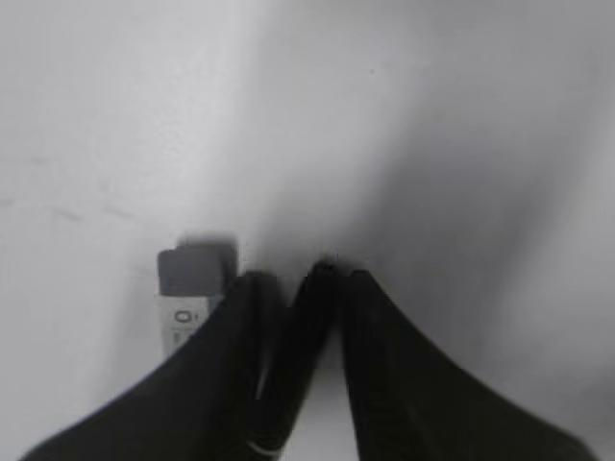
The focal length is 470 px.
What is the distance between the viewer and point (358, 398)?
103mm

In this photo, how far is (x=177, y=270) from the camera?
0.106 meters

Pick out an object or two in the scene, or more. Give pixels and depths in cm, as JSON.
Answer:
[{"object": "pen", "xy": [312, 308], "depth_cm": 11.0}]

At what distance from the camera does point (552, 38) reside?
0.305 feet

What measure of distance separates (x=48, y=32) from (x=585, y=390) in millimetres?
145

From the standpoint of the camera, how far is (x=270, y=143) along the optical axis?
99mm

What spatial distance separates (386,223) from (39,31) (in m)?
0.080

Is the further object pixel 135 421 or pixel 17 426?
pixel 17 426

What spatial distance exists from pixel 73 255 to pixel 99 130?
0.030 m

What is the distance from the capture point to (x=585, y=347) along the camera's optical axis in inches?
4.46

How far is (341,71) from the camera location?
9.5 cm

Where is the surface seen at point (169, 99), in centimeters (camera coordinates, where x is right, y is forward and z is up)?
(-2.9, 9.7, 2.3)

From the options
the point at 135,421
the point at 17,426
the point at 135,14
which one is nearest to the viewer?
the point at 135,421

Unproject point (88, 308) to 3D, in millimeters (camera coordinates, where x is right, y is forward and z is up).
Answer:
(-52, 111, -22)

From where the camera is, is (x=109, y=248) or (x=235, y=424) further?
(x=109, y=248)

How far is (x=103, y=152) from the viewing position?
0.328ft

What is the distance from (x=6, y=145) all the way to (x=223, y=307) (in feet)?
0.187

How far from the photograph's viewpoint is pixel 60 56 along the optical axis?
0.094 m
